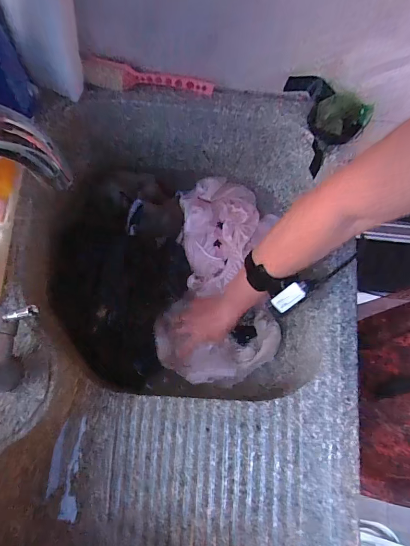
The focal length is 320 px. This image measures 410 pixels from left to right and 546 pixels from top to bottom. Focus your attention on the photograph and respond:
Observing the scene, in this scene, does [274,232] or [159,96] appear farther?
[159,96]

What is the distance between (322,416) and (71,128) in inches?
25.08

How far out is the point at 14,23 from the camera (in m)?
0.477

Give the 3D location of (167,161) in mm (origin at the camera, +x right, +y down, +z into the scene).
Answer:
(-92, -210, 719)

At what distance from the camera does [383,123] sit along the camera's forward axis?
695 millimetres

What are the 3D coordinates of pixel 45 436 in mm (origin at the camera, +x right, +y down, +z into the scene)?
(-254, 261, 423)

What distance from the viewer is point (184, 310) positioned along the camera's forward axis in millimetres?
619

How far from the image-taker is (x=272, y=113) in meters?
0.644

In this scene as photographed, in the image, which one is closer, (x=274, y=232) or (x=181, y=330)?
(x=274, y=232)

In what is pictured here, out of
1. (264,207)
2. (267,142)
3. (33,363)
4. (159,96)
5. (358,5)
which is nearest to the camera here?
(33,363)

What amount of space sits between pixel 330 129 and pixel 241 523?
624mm

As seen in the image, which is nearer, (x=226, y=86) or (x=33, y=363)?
(x=33, y=363)

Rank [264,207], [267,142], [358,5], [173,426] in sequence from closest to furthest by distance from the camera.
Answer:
[173,426] < [358,5] < [267,142] < [264,207]

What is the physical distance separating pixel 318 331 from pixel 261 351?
12.2cm

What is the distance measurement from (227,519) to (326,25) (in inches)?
27.76

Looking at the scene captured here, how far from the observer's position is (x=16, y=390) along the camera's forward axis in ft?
1.222

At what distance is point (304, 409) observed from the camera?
1.540ft

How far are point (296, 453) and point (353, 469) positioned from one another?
0.071m

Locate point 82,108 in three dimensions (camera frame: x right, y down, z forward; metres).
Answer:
(-0.220, -0.266, 0.589)

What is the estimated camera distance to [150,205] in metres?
0.646

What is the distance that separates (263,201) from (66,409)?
592 millimetres

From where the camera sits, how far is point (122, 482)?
423mm

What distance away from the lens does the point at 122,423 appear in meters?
0.461
